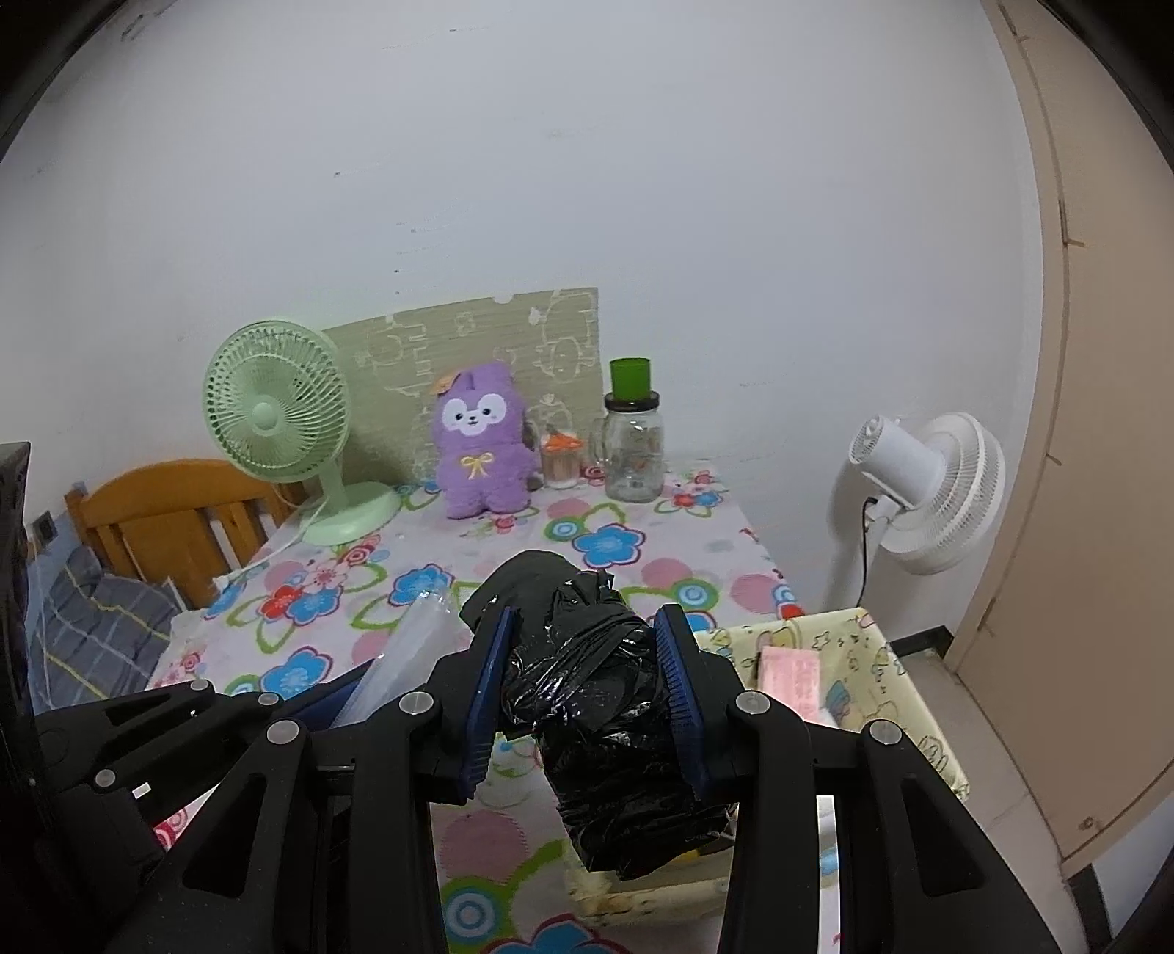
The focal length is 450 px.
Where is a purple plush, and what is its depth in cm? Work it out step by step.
Location: (483, 468)
Endpoints: (436, 444), (522, 435)
Apparent size = √((522 - 436)² + (444 - 435)²) = 86 px
Physical size ≈ 12.2 cm
Depth = focal length · physical size / apparent size = 450 · 12.2 / 86 = 63.8 cm
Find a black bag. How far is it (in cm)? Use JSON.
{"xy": [585, 684], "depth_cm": 9.9}
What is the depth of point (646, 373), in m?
0.54
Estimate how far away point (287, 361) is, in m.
0.42
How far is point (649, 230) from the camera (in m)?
0.57
